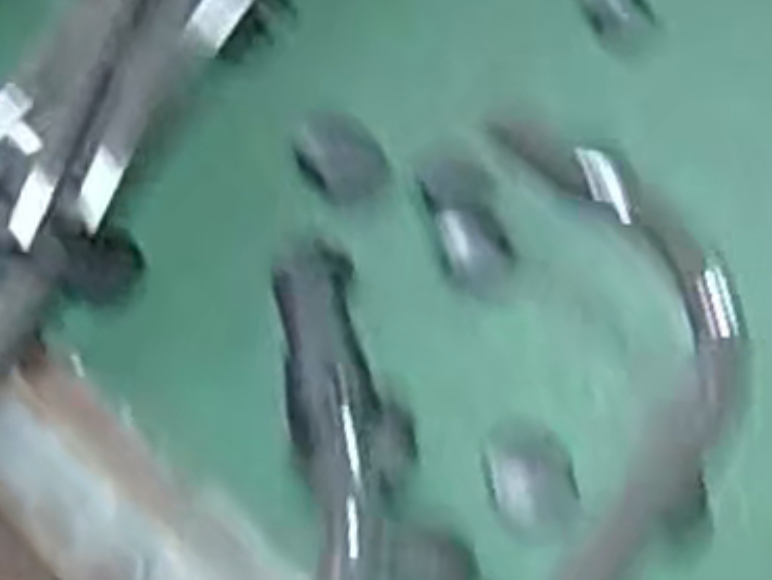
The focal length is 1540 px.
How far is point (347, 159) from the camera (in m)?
0.72
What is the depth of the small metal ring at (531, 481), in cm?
63.3
